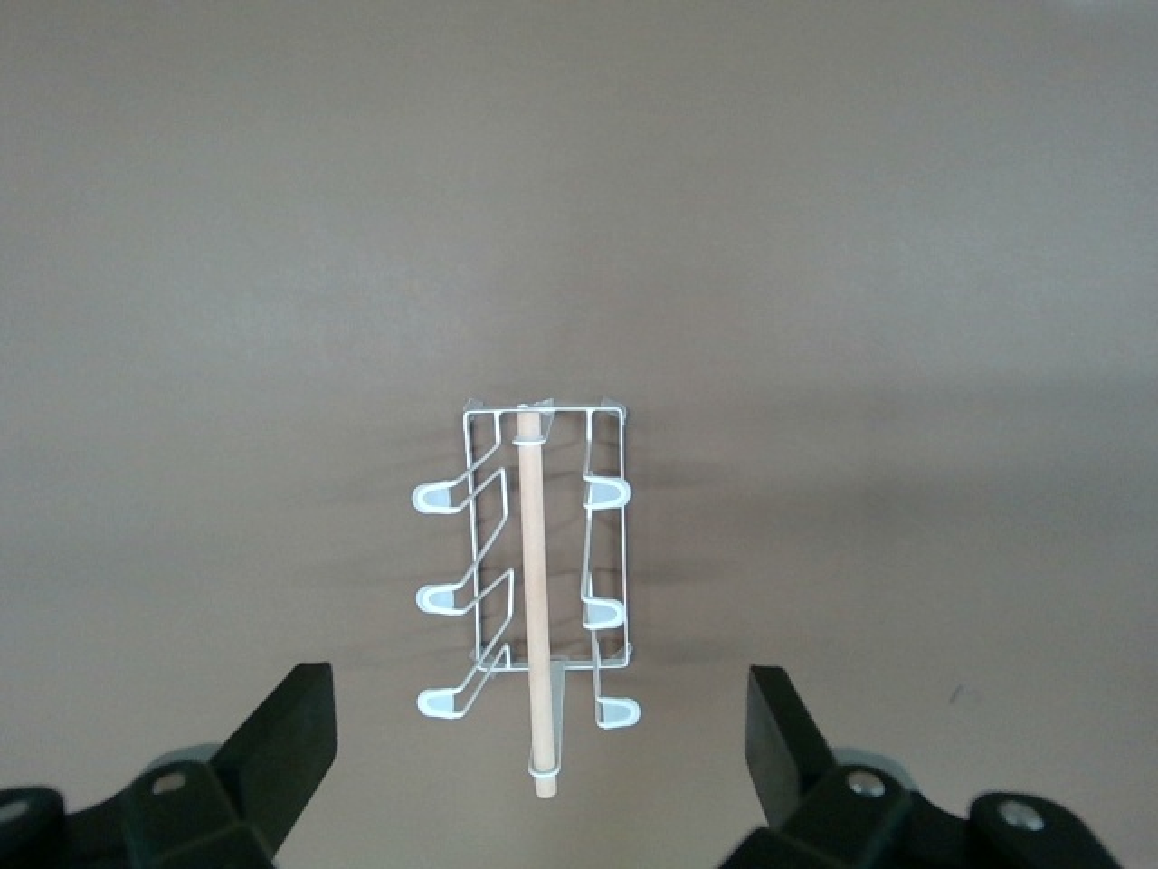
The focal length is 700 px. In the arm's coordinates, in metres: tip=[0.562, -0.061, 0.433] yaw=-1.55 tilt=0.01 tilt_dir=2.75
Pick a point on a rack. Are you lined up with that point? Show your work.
Rack: at (532, 426)
Going straight down, the gripper lands at: (575, 466)
Error right in the image ~ -0.021 m
Error up in the image ~ 0.047 m
Image right, in the arm's axes = (cos(yaw), sin(yaw)) = (cos(-1.55), sin(-1.55)) = (0.021, -1.000)
Image up, in the arm's axes = (-sin(yaw), cos(yaw)) = (1.000, 0.021)
Move = error right * image right + error up * image up = -0.021 * (0.021, -1.000) + 0.047 * (1.000, 0.021) = (0.047, 0.022) m
Goal = tip + move = (0.562, -0.061) + (0.047, 0.022) = (0.609, -0.039) m
Distance to move = sqrt(0.047**2 + 0.022**2) = 0.052 m
Lined up (within 0.02 m)? 0.052 >= 0.02, so no
